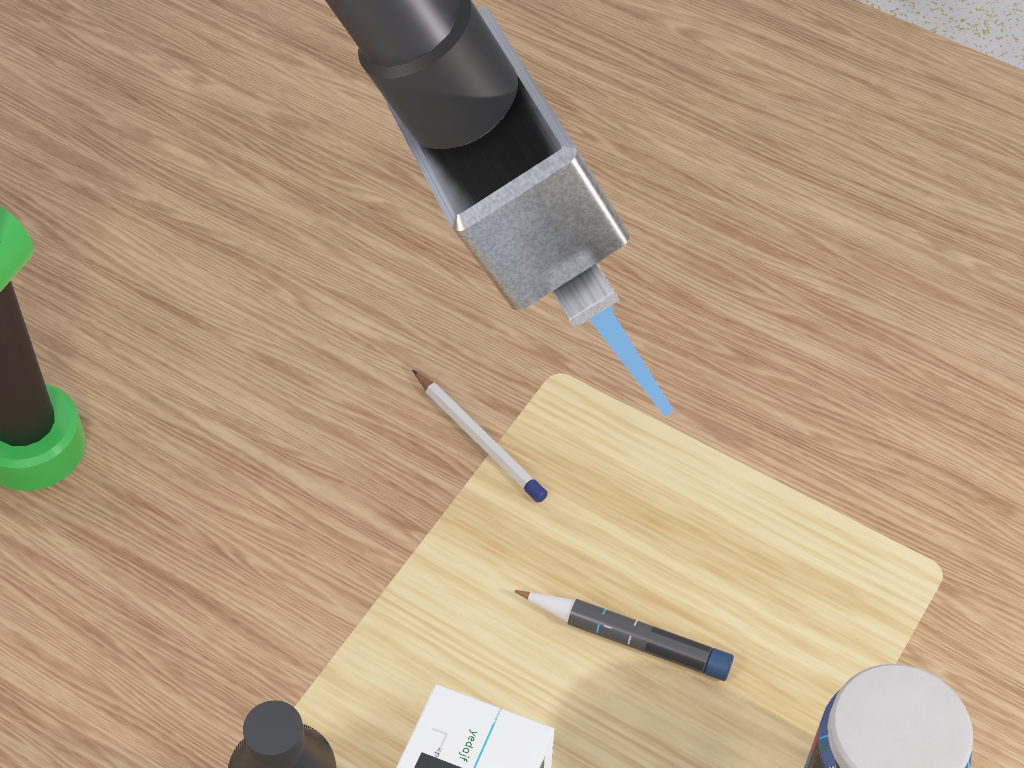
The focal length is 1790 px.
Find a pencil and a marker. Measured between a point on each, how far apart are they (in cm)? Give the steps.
Pencil: at (483, 439), depth ≈ 120.3 cm
Marker: at (636, 634), depth ≈ 111.1 cm
Difference in the image plane ≈ 15.3 cm
Depth difference = 120.3 - 111.1 = 9.2 cm
Straight-line distance = √(difference in the image plane² + depth difference²) = √(15.3² + 9.2²) = 17.9 cm
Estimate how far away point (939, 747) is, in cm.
93.6
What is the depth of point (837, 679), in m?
1.113
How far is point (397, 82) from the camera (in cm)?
63.7
